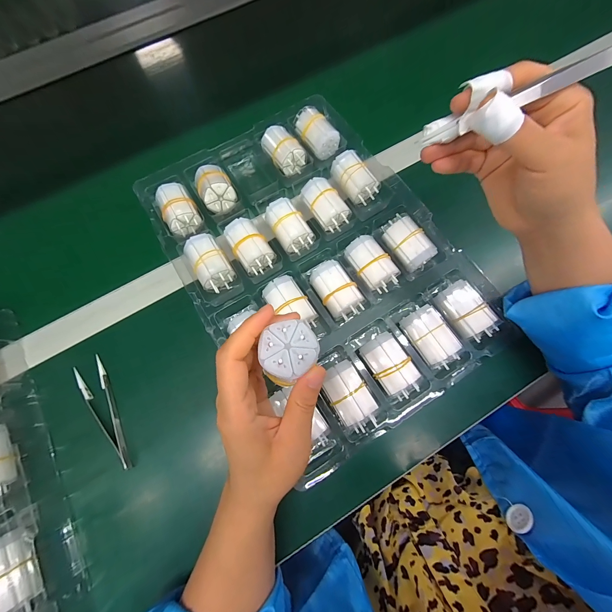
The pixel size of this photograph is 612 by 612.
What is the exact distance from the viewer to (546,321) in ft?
0.774

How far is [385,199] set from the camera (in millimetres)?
355

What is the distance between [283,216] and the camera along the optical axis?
1.031 ft

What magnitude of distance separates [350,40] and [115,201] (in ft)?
5.508

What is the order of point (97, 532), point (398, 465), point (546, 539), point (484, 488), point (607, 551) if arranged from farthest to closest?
point (398, 465) → point (97, 532) → point (484, 488) → point (546, 539) → point (607, 551)

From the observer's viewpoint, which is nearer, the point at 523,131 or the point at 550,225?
the point at 523,131

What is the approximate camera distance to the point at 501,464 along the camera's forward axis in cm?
24.3

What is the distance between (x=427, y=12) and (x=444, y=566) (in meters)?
2.107

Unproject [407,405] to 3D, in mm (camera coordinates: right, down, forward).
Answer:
(98, 96, 268)

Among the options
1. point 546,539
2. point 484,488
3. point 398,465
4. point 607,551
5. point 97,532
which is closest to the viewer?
point 607,551

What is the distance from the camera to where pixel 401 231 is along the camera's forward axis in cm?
31.1

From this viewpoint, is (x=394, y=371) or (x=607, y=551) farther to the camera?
(x=394, y=371)

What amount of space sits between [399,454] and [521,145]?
1.332 feet

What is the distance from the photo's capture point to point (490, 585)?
0.191m

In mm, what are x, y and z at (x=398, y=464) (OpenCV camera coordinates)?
(138, 237, 413)

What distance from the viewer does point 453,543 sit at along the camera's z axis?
8.55 inches

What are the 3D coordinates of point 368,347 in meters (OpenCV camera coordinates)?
(0.063, 0.042, 0.279)

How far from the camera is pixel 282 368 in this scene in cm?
17.2

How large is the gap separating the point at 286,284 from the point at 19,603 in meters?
0.351

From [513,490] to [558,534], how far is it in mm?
44

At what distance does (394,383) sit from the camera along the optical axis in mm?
267

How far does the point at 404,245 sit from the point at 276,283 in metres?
0.149

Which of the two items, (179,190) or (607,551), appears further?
(179,190)
